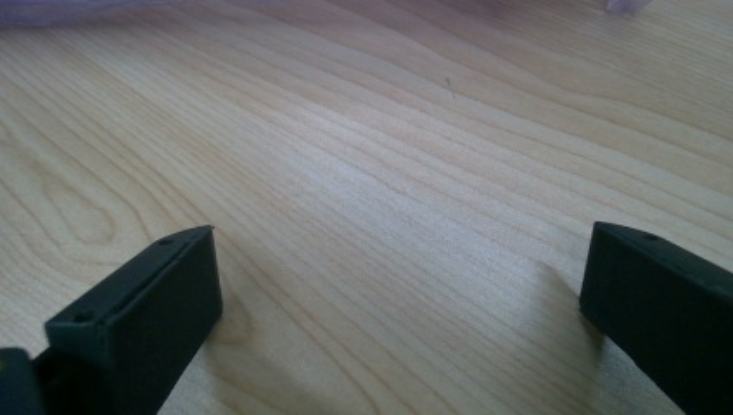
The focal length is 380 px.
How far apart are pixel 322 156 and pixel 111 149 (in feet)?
0.220

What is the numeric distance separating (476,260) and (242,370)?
6.5 cm

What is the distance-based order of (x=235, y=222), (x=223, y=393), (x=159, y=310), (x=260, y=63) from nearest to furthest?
1. (x=159, y=310)
2. (x=223, y=393)
3. (x=235, y=222)
4. (x=260, y=63)

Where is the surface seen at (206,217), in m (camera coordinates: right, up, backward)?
(-0.045, -0.003, -0.107)

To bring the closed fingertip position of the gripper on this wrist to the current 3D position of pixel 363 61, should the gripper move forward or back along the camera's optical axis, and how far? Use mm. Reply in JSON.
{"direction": "forward", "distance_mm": 24}

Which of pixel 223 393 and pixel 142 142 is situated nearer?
pixel 223 393

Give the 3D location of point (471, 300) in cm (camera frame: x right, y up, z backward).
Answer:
(2.7, -2.3, -9.5)

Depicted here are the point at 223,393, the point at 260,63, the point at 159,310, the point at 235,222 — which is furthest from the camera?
the point at 260,63

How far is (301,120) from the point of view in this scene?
124 millimetres

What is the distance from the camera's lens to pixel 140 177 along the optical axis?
0.371 ft

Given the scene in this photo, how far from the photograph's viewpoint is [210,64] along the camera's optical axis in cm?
13.6

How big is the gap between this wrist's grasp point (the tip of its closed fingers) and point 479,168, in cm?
3.2

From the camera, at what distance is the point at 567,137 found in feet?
0.395

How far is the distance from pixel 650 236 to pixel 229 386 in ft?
0.313

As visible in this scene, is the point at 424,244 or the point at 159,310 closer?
the point at 159,310

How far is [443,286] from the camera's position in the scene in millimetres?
97

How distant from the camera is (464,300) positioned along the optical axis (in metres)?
0.095

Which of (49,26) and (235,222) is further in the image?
(49,26)

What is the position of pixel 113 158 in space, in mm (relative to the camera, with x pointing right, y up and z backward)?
(-79, 15, -116)

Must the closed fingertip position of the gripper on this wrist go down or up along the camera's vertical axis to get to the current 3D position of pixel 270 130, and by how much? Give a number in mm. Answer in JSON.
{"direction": "up", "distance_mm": 31}

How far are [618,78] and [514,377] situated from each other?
0.111 m

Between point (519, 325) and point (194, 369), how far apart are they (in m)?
0.079

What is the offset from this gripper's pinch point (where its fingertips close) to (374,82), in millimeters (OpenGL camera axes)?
(-6, 51, -19)

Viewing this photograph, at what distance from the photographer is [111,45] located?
14.1 centimetres

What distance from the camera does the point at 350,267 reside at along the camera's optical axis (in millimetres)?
99

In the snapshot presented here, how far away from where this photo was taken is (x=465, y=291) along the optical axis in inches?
3.81

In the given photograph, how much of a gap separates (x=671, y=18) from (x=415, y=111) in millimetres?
115
